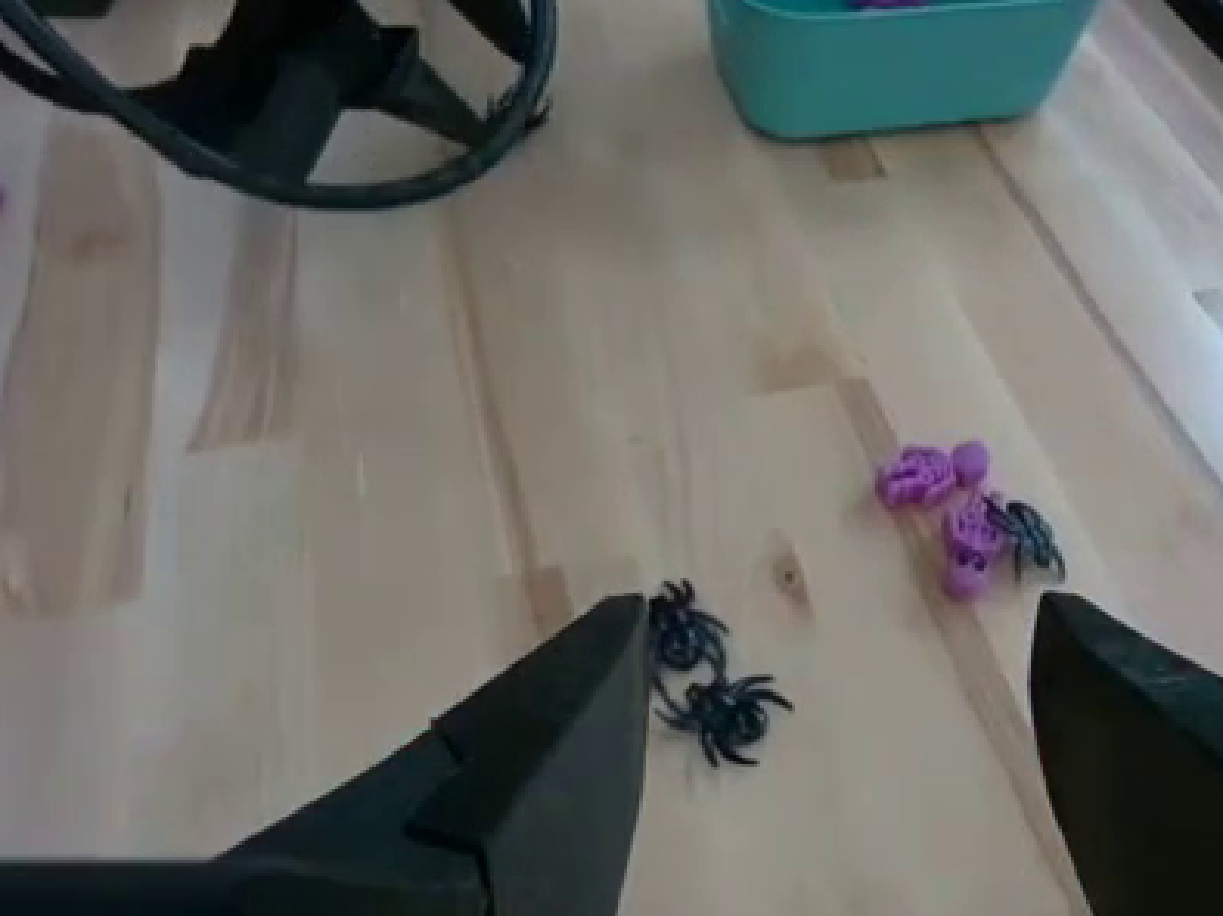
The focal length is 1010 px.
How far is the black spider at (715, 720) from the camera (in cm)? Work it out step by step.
True span ≈ 2.6 cm
Opposite edges: (665, 720), (768, 720)
Span in pixels = 768 - 665 = 103 px
Distance = focal length × true span / span in pixels = 1010 × 2.6 / 103 = 25.5 cm
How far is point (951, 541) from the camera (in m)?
0.288
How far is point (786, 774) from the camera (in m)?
0.251
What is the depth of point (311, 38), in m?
0.285
